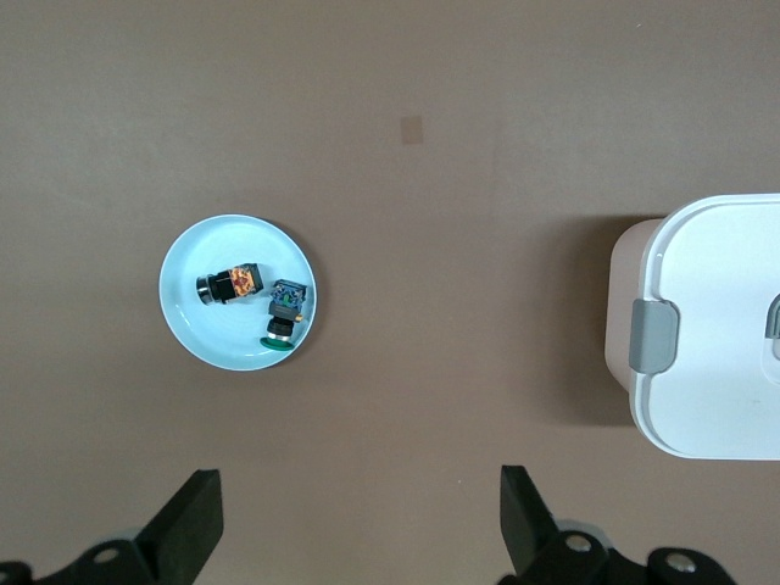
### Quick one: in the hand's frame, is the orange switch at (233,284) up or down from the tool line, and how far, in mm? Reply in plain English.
The TCP, moving up or down in the tool frame to center on the orange switch at (233,284), needs to go 45 millimetres up.

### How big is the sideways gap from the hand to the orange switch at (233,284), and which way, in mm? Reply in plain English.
The sideways correction needed to align the end effector with the orange switch at (233,284) is 171 millimetres left.

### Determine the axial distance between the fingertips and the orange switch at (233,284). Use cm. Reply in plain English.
The axial distance from the jaws to the orange switch at (233,284) is 37.2 centimetres.

